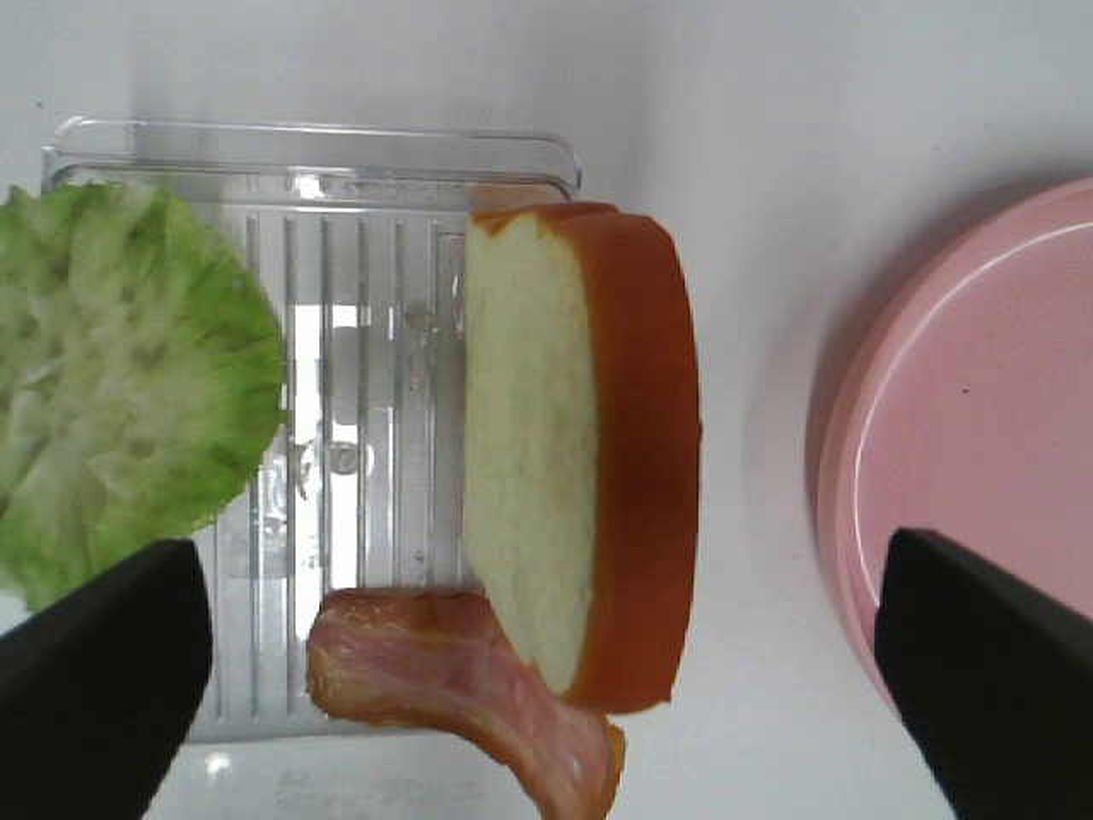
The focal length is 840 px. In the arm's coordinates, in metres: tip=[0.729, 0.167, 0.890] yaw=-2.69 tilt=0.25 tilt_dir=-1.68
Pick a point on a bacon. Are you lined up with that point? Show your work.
Bacon: pixel (397, 658)
Where the gripper would land: (483, 437)
Offset right in the picture ≈ -0.023 m
Offset up in the picture ≈ -0.084 m
Picture right, in the arm's axes = (cos(yaw), sin(yaw)) = (cos(-2.69), sin(-2.69)) = (-0.900, -0.436)
Picture up, in the arm's axes = (-sin(yaw), cos(yaw)) = (0.436, -0.900)
Move = offset right · picture right + offset up · picture up = -0.023 · (-0.900, -0.436) + (-0.084) · (0.436, -0.900) = (-0.016, 0.086) m
Goal = tip + move = (0.729, 0.167) + (-0.016, 0.086) = (0.713, 0.253) m
Length of the move = √((-0.016)² + 0.086²) = 0.087 m
Lined up (within 0.02 m)? 0.087 ≥ 0.02, so no
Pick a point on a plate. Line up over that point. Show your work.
Plate: pixel (958, 436)
Where the gripper would land: (483, 437)
Offset right in the picture ≈ 0.169 m
Offset up in the picture ≈ -0.014 m
Picture right, in the arm's axes = (cos(yaw), sin(yaw)) = (cos(-2.69), sin(-2.69)) = (-0.900, -0.436)
Picture up, in the arm's axes = (-sin(yaw), cos(yaw)) = (0.436, -0.900)
Move = offset right · picture right + offset up · picture up = 0.169 · (-0.900, -0.436) + (-0.014) · (0.436, -0.900) = (-0.158, -0.061) m
Goal = tip + move = (0.729, 0.167) + (-0.158, -0.061) = (0.571, 0.106) m
Length of the move = √((-0.158)² + (-0.061)²) = 0.169 m
Lined up before moving (within 0.02 m)? 0.169 ≥ 0.02, so no
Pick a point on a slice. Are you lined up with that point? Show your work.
Slice: pixel (583, 371)
Where the gripper would land: (483, 437)
Offset right in the picture ≈ 0.011 m
Offset up in the picture ≈ 0.028 m
Picture right, in the arm's axes = (cos(yaw), sin(yaw)) = (cos(-2.69), sin(-2.69)) = (-0.900, -0.436)
Picture up, in the arm's axes = (-sin(yaw), cos(yaw)) = (0.436, -0.900)
Move = offset right · picture right + offset up · picture up = 0.011 · (-0.900, -0.436) + 0.028 · (0.436, -0.900) = (0.002, -0.030) m
Goal = tip + move = (0.729, 0.167) + (0.002, -0.030) = (0.731, 0.137) m
Length of the move = √(0.002² + (-0.030)²) = 0.030 m
Lined up (within 0.02 m)? 0.030 ≥ 0.02, so no
